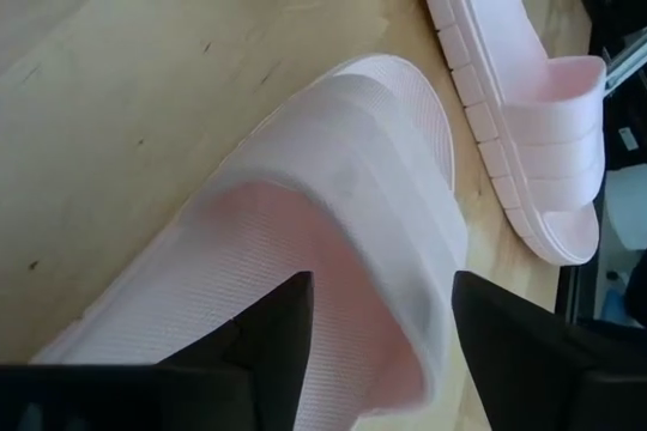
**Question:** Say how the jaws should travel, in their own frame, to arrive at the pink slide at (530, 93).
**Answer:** 108 mm to the right, 47 mm up, 155 mm forward

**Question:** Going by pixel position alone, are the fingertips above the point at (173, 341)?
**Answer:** yes

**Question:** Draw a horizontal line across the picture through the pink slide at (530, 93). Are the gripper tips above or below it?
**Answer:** below

